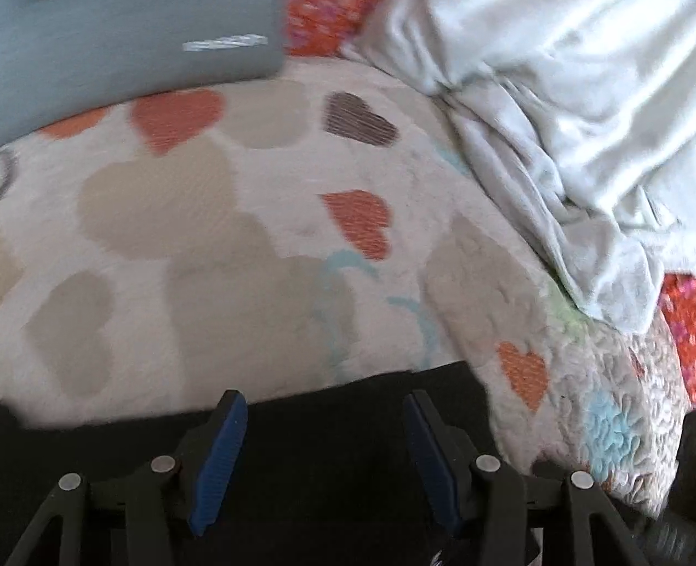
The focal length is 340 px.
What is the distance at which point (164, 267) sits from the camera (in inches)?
6.93

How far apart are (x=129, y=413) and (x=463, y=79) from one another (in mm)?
457

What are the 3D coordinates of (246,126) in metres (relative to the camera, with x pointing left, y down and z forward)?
(0.081, -0.132, 0.251)

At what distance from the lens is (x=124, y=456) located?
0.368 ft

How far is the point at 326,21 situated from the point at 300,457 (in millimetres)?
504

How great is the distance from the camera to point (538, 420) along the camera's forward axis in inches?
8.36

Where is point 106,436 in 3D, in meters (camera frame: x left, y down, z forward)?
(0.111, 0.069, 0.114)

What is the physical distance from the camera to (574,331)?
255 mm

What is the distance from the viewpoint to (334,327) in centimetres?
19.9

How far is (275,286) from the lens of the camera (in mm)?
197

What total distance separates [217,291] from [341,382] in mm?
88

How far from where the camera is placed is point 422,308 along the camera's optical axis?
0.232 meters

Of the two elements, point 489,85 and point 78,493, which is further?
point 489,85

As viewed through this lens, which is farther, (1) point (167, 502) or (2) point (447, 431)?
(2) point (447, 431)

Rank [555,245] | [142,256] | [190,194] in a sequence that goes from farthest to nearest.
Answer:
1. [555,245]
2. [190,194]
3. [142,256]

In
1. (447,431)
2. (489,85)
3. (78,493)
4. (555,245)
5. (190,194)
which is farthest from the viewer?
(489,85)

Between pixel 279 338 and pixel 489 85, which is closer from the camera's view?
pixel 279 338

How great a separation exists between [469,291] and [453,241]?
44 mm

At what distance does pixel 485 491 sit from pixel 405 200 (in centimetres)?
24.0

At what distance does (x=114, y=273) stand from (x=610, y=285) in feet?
1.316

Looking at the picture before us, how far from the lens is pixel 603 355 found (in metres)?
0.254

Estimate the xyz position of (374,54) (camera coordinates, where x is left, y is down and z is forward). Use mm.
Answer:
(-40, -307, 376)

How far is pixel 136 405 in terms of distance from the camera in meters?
0.137
